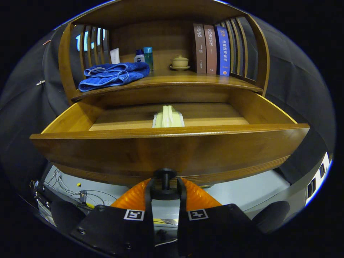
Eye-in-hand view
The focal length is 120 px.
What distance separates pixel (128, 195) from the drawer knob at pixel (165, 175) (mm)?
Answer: 48 millimeters.
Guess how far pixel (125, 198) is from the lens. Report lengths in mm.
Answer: 80 millimeters.
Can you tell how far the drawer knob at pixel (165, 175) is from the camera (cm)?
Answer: 12.0 centimeters.
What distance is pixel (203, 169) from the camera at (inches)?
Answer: 5.1 inches.
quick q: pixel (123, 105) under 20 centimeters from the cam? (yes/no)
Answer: No.
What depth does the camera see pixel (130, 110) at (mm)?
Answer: 370 millimeters.
